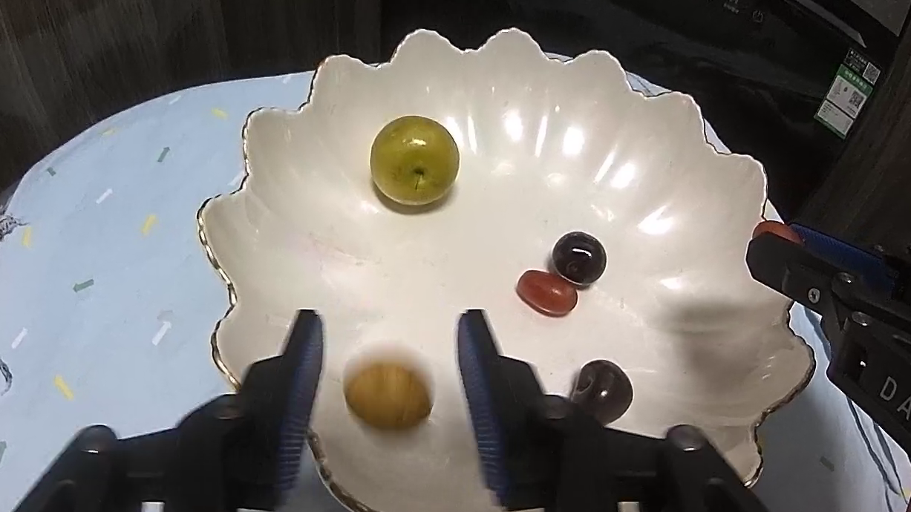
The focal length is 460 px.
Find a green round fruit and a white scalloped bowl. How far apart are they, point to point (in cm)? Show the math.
Green round fruit: pixel (414, 162), depth: about 23.3 cm
White scalloped bowl: pixel (544, 162), depth: about 27.6 cm
Gap across the image: about 8.6 cm
Depth gap = 27.6 - 23.3 = 4.3 cm
Straight-line distance = sqrt(gap across the image^2 + depth gap^2) = sqrt(8.6^2 + 4.3^2) = 9.6 cm
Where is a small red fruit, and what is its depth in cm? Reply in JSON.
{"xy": [546, 291], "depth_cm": 20.6}
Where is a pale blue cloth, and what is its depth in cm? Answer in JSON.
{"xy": [99, 266], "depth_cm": 22.9}
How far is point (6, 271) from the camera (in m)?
0.215
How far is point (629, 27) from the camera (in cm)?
39.4
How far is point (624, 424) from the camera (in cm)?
16.7
